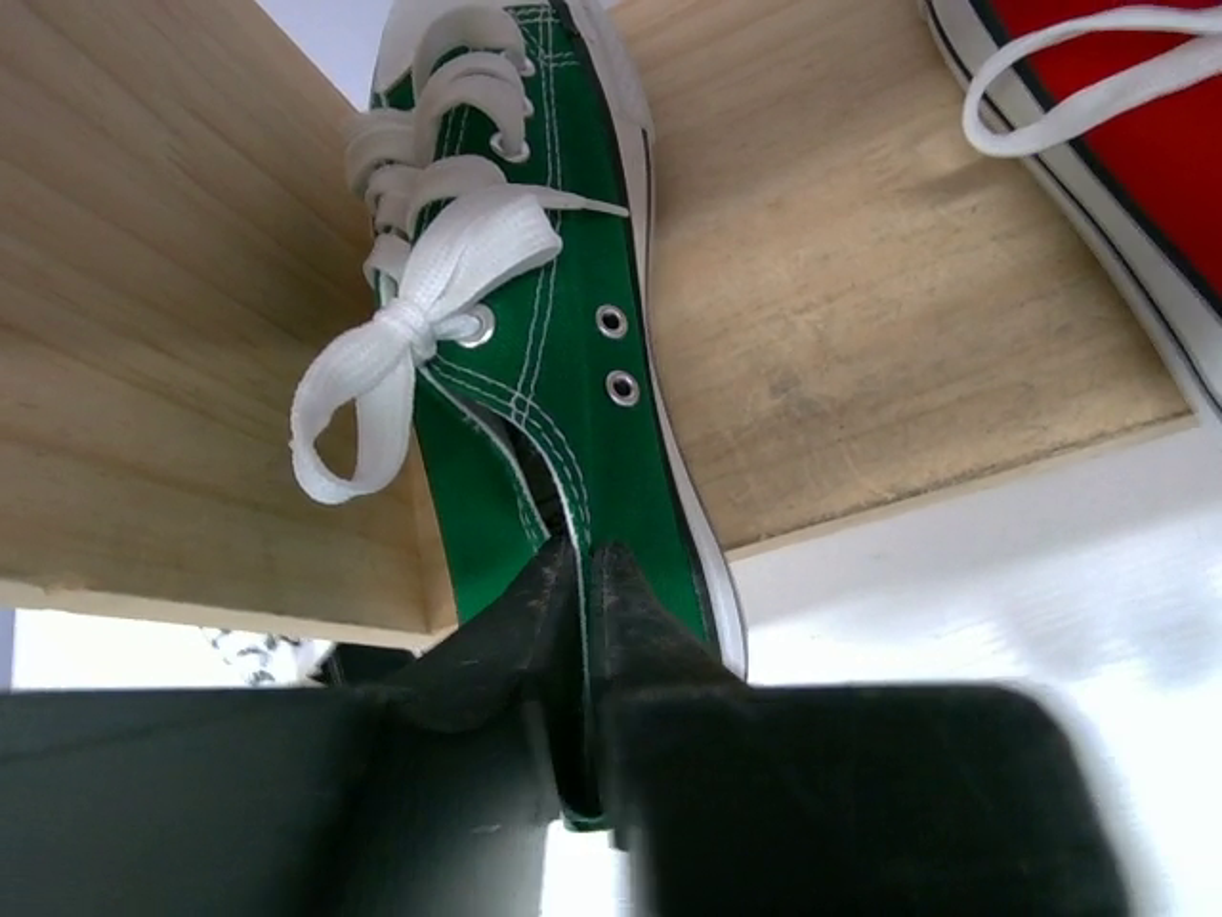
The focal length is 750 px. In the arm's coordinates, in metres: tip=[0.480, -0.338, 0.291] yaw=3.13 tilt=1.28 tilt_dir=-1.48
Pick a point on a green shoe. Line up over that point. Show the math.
Green shoe: at (554, 344)
Going straight down, the gripper lands at: (587, 550)
Gap right in the picture: about -0.001 m
Gap up in the picture: about 0.038 m
Picture right, in the arm's axes = (cos(yaw), sin(yaw)) = (cos(3.13), sin(3.13)) = (-1.000, 0.012)
Picture up, in the arm's axes = (-sin(yaw), cos(yaw)) = (-0.012, -1.000)
Move = gap right * picture right + gap up * picture up = -0.001 * (-1.000, 0.012) + 0.038 * (-0.012, -1.000) = (0.001, -0.038) m
New position = tip + move = (0.480, -0.338) + (0.001, -0.038) = (0.481, -0.376) m
Length of the move = sqrt(0.001^2 + (-0.038)^2) = 0.038 m
Lined up before the move (within 0.02 m)? 0.038 >= 0.02, so no
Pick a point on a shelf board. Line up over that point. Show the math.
Shelf board: at (860, 325)
Going straight down, the gripper lands at: (587, 550)
Gap right in the picture: about 0.058 m
Gap up in the picture: about 0.067 m
Picture right, in the arm's axes = (cos(yaw), sin(yaw)) = (cos(3.13), sin(3.13)) = (-1.000, 0.012)
Picture up, in the arm's axes = (-sin(yaw), cos(yaw)) = (-0.012, -1.000)
Move = gap right * picture right + gap up * picture up = 0.058 * (-1.000, 0.012) + 0.067 * (-0.012, -1.000) = (-0.059, -0.066) m
New position = tip + move = (0.480, -0.338) + (-0.059, -0.066) = (0.421, -0.404) m
Length of the move = sqrt((-0.059)^2 + (-0.066)^2) = 0.089 m
Lined up before the move (within 0.02 m)? 0.089 >= 0.02, so no
